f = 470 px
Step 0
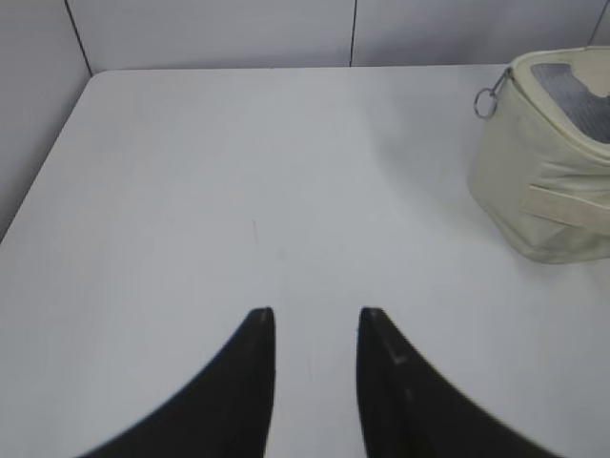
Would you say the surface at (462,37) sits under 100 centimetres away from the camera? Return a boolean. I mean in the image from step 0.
true
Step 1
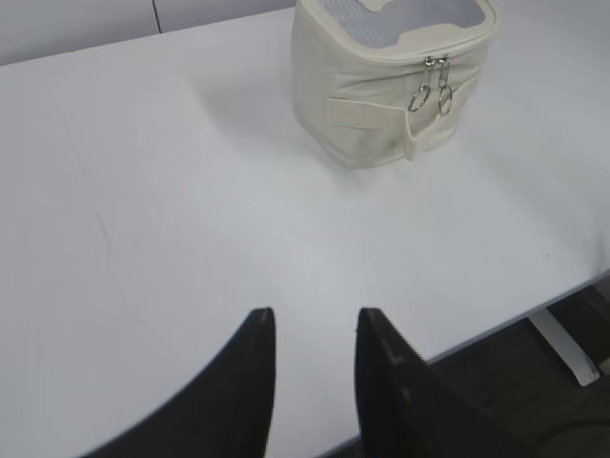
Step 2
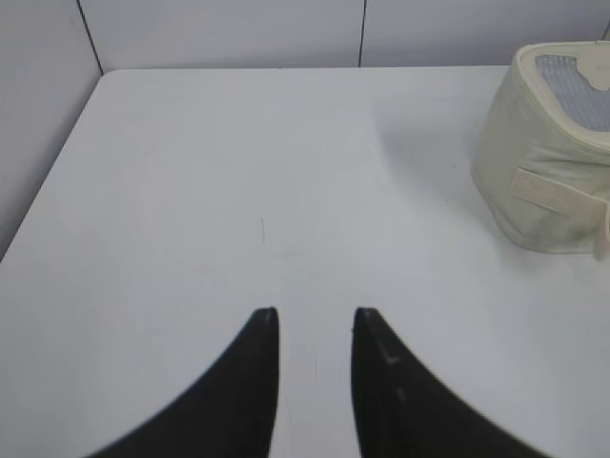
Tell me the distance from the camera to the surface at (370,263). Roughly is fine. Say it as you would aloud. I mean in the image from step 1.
forty-five centimetres
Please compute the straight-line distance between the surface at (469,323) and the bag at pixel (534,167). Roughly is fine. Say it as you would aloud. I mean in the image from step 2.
fifteen centimetres
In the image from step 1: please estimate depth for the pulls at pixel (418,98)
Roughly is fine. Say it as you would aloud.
forty-five centimetres
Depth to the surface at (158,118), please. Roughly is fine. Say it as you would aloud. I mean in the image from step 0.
sixty-seven centimetres
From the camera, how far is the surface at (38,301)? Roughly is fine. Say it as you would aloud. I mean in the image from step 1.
forty-two centimetres
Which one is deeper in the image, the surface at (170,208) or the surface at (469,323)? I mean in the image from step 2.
the surface at (170,208)
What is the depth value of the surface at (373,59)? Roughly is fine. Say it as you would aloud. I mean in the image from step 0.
eighty-two centimetres
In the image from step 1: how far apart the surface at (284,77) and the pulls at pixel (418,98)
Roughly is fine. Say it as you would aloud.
twenty-seven centimetres
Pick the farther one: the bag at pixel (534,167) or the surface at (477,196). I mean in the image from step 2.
the surface at (477,196)
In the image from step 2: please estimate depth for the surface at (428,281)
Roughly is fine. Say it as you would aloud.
forty-six centimetres
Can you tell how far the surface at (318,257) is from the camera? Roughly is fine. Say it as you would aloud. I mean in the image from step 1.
forty-six centimetres
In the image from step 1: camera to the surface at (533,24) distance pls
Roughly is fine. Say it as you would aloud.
seventy-six centimetres
